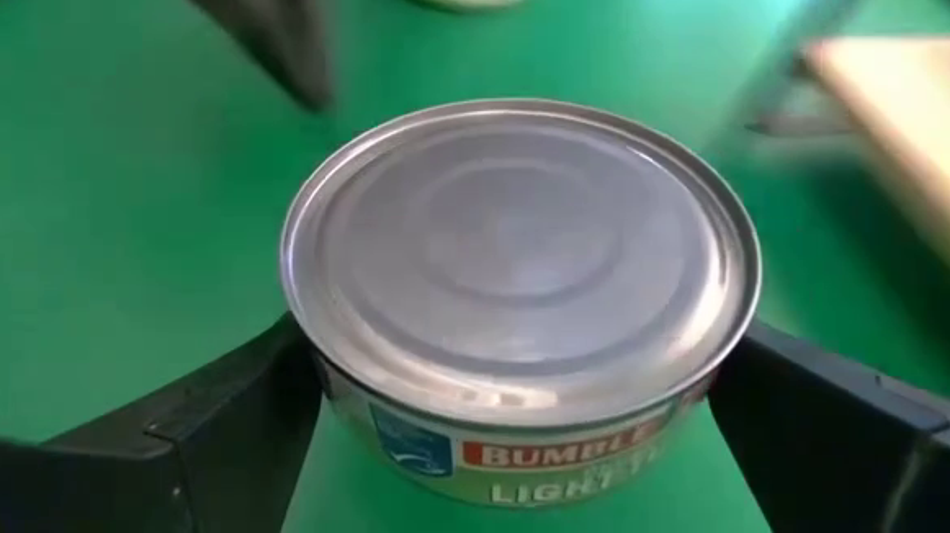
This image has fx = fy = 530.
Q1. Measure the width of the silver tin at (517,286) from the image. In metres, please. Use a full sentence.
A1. The silver tin at (517,286) is roughly 0.076 m across.

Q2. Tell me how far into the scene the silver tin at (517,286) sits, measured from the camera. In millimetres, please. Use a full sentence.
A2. The camera is separated from the silver tin at (517,286) by 88 mm.

